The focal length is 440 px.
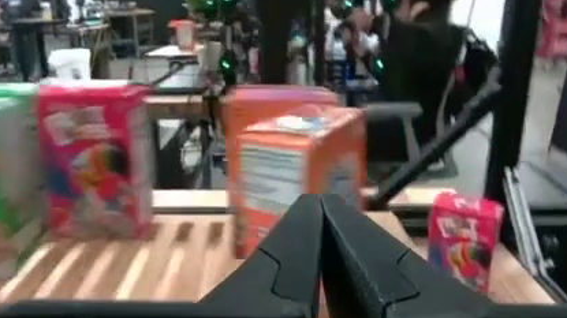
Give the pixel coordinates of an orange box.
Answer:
[294,174]

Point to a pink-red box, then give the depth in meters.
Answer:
[96, 174], 0.351 meters

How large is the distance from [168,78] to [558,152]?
2.731m

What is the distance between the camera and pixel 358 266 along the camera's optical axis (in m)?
0.071

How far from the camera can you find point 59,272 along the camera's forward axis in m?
0.328

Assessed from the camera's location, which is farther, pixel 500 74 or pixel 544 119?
pixel 544 119

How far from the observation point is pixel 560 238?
26.94 inches

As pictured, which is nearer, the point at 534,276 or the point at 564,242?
the point at 534,276

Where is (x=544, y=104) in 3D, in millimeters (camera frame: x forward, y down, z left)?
(3738, -468, -2227)

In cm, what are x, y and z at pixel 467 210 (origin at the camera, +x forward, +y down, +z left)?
(51.5, 6.0, -21.4)

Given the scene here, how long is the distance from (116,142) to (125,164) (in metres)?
0.019

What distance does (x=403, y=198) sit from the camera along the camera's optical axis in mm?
787

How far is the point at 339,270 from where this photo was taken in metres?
0.083

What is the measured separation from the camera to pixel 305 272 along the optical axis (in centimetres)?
6.7

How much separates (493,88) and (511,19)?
0.306ft

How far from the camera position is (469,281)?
0.538 metres

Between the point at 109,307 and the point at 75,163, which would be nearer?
the point at 109,307

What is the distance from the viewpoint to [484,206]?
0.515m
